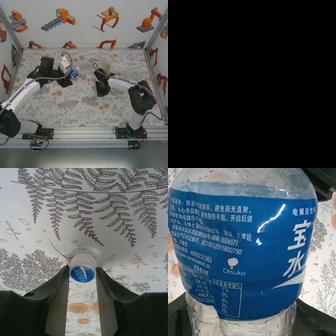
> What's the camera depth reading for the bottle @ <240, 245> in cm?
6.5
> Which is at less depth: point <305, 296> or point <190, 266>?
point <190, 266>
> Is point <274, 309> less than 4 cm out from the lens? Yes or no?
No
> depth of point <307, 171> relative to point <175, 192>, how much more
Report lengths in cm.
19.0
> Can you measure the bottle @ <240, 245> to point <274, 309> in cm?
3.1
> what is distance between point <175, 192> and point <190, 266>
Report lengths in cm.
2.8
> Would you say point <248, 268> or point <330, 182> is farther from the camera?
point <330, 182>
